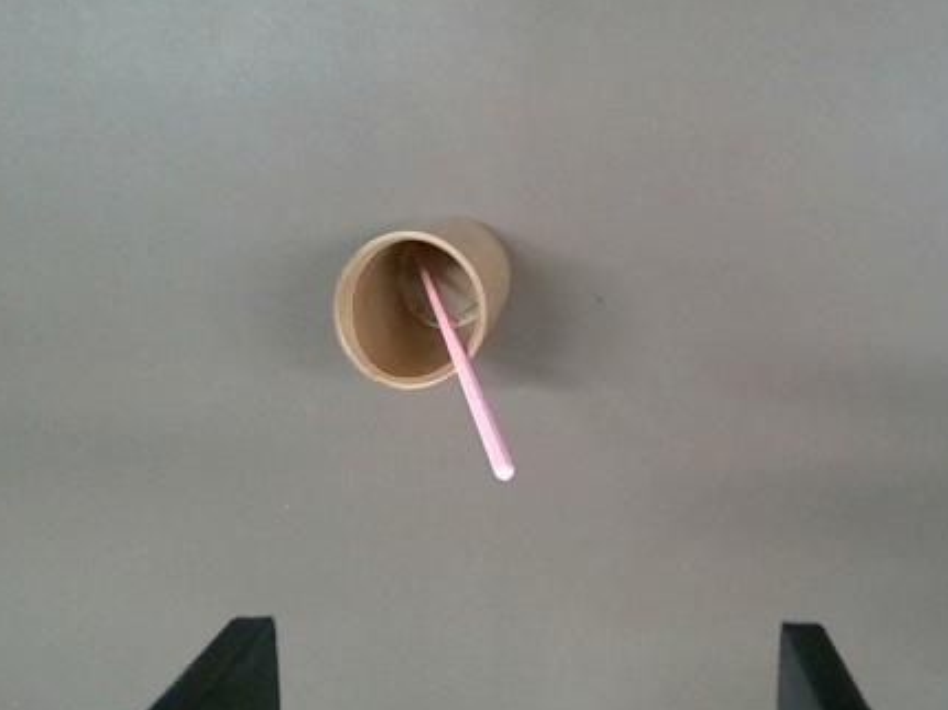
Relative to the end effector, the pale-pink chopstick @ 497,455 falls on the left.
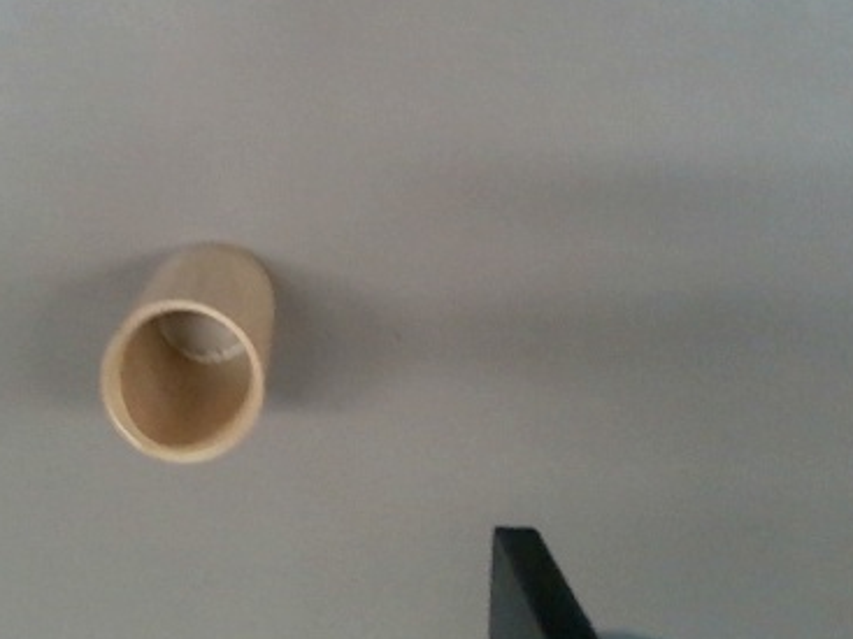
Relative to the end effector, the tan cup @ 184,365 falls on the left.
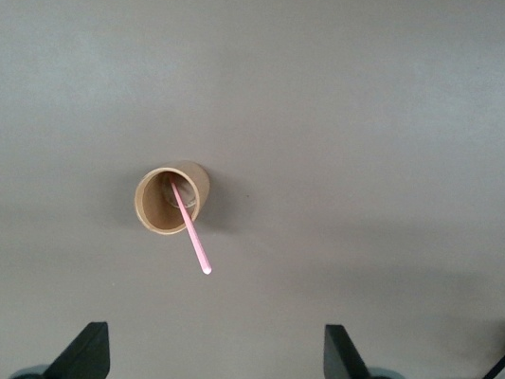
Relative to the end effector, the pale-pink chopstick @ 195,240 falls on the left.
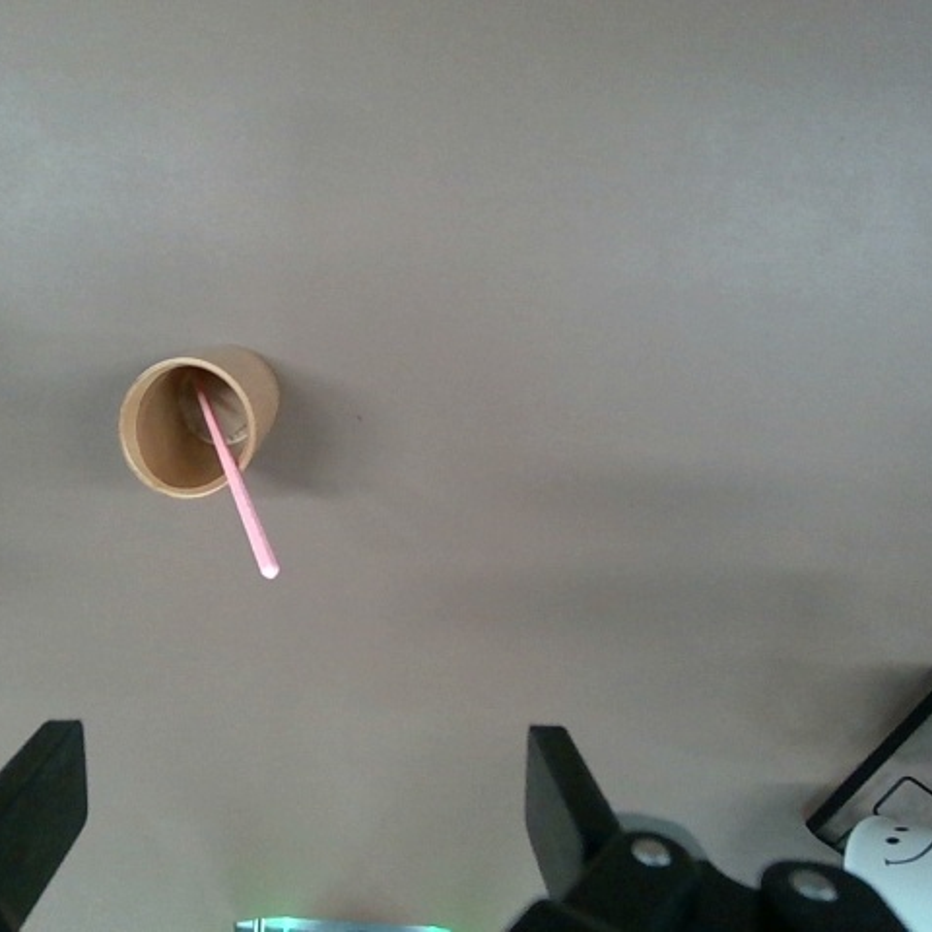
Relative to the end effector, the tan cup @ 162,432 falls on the left.
